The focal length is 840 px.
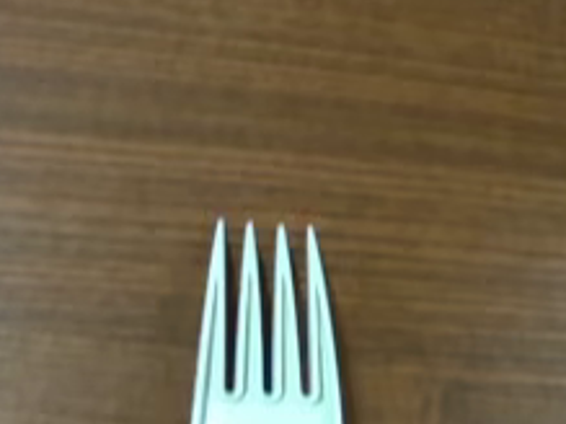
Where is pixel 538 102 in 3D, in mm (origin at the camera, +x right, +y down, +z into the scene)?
(59, -25, 194)

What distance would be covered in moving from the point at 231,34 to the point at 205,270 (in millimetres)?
54

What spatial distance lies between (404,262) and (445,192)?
19mm

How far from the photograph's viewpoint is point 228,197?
0.574ft

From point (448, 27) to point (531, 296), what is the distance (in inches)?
2.57

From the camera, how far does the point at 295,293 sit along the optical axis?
16.9cm

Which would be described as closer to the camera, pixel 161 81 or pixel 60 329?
pixel 60 329

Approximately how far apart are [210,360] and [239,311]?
0.037 feet

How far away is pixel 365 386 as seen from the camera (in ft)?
0.541

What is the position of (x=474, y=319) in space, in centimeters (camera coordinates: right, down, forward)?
(4.0, 2.3, 17.3)

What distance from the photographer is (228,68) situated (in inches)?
7.30

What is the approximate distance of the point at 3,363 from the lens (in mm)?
157

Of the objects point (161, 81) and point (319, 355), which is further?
point (161, 81)

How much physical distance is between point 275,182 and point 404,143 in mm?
30

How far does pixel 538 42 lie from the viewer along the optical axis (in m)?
0.199

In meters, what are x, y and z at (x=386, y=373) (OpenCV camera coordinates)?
(0.021, 0.033, 0.166)

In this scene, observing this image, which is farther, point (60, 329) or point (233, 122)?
point (233, 122)

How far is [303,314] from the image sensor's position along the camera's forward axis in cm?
16.7

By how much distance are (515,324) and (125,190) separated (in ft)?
0.280

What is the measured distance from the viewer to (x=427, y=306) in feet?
0.566

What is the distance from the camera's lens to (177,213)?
17.2 cm
